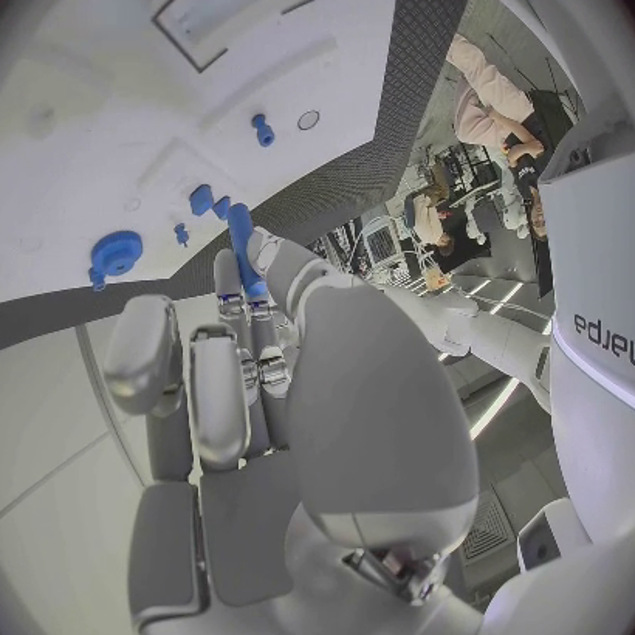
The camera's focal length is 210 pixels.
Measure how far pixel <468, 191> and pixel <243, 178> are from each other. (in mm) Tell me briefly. Pixel <468, 191> and pixel <243, 178> are 2685 mm apart.
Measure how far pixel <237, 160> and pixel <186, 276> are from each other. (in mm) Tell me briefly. Pixel <237, 160> and pixel <186, 276> are 299 mm apart.
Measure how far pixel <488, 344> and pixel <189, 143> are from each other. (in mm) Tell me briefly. Pixel <488, 344> and pixel <189, 143> are 544 mm apart.
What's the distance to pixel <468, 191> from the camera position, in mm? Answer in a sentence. The estimated depth of pixel <468, 191> from the camera is 1883 mm.
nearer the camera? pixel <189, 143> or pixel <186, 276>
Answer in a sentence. The nearer to the camera, of pixel <189, 143> and pixel <186, 276>, is pixel <189, 143>.
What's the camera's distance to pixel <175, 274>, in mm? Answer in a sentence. From where the picture was taken, pixel <175, 274> is about 342 mm away.
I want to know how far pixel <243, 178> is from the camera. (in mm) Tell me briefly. The distance from the camera to pixel <243, 178> is 203 mm.
